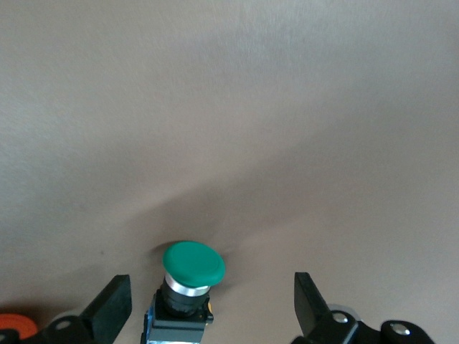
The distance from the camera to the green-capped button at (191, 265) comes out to 16.5 cm.
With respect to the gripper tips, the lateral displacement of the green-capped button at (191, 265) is 1.3 cm to the left.
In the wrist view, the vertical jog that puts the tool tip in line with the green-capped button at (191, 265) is 0.8 cm up.
